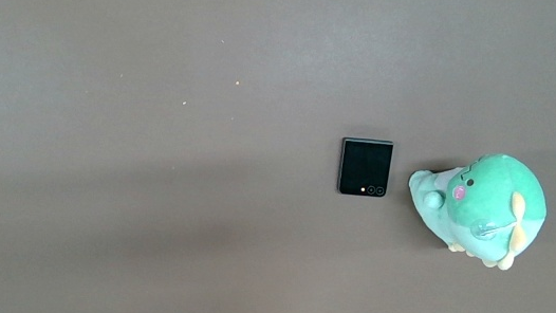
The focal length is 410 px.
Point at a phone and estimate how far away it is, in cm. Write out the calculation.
Position in the image: (366, 157)
Edges: (362, 194), (368, 140)
Span in the image = sqrt((368 - 362)**2 + (194 - 140)**2) = 54 px
Physical span ~ 8.2 cm
Distance = focal length * physical span / span in the image = 410 * 8.2 / 54 = 62.3 cm
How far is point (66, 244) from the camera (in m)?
0.655
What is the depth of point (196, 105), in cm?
59.8
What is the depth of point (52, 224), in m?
0.647
